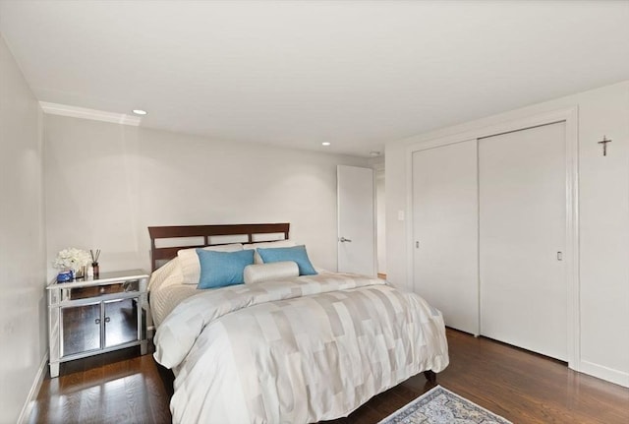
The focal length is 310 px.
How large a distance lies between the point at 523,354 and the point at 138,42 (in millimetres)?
3855

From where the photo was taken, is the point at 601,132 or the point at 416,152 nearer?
the point at 601,132

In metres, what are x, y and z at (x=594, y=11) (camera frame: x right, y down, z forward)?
(1.37, -0.98, 1.52)

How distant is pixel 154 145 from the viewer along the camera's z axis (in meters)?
3.44

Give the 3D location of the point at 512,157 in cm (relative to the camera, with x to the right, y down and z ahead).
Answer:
(192, -52, 303)

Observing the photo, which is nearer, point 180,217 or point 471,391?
point 471,391

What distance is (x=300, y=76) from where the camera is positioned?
2180 mm

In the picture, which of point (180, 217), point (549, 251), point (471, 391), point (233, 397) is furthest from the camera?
point (180, 217)

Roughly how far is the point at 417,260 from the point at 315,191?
1.78 meters

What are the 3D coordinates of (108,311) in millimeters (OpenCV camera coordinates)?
(-1807, 871, 2736)

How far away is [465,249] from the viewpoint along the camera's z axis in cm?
341

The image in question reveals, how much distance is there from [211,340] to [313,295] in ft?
2.53

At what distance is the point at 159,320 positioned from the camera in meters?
2.62

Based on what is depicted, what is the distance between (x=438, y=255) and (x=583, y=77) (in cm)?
209

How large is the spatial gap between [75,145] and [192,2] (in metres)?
2.37

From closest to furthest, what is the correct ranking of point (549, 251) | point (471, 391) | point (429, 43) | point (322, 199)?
point (429, 43) < point (471, 391) < point (549, 251) < point (322, 199)

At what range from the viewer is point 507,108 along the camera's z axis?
9.54 feet

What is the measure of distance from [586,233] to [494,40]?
71.4 inches

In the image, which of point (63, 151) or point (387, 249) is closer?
point (63, 151)

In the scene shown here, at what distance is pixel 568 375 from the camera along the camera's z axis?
8.19 ft

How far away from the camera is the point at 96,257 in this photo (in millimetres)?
3080

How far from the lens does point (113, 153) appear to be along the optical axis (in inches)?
126

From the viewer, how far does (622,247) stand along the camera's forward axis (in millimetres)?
2348
